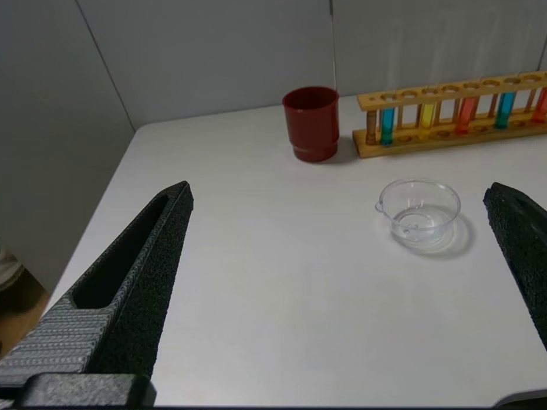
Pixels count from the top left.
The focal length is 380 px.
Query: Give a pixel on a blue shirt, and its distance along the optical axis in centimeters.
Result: No blue shirt in view, so I can't say.
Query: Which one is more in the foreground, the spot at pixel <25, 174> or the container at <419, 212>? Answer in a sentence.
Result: The container at <419, 212> is nearer the lens.
